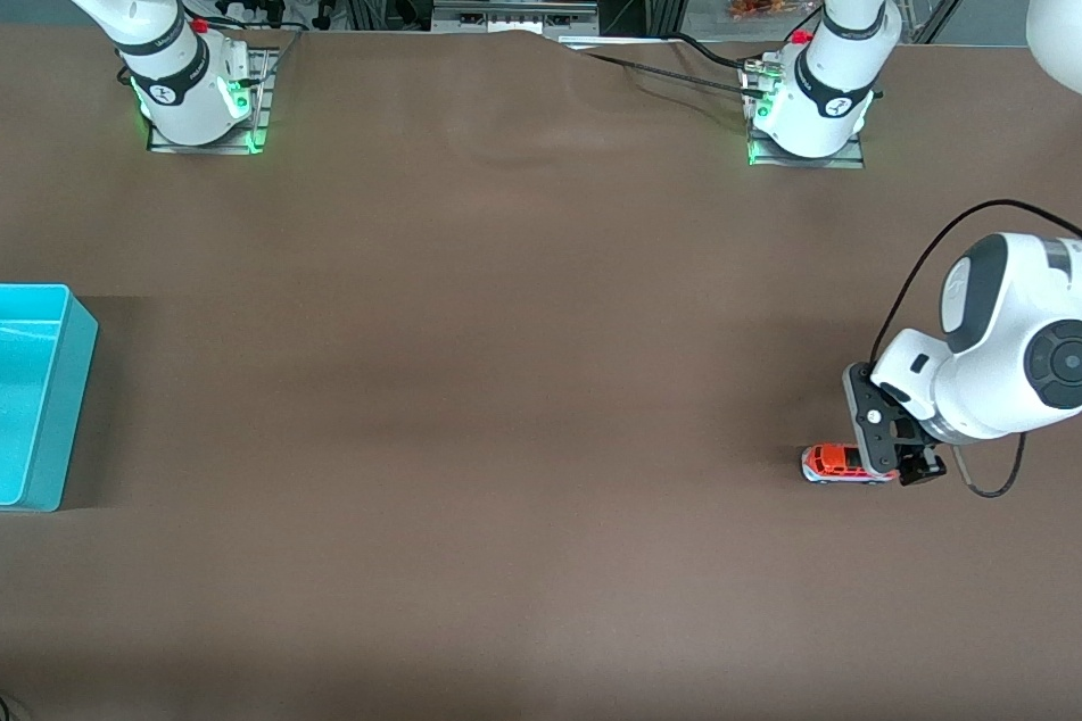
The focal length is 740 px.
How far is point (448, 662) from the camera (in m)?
0.989
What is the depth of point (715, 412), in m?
1.103
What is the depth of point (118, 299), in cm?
116.6
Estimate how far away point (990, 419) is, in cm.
64.5
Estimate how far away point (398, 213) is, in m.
1.214
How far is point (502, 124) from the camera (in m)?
1.255
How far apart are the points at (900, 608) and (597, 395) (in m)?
0.507
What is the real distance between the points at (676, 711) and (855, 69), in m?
0.940
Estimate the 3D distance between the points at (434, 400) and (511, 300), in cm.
20.3
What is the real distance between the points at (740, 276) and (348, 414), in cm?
64.7
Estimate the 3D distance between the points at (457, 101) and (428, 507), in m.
0.698
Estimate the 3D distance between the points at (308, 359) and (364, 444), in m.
0.162
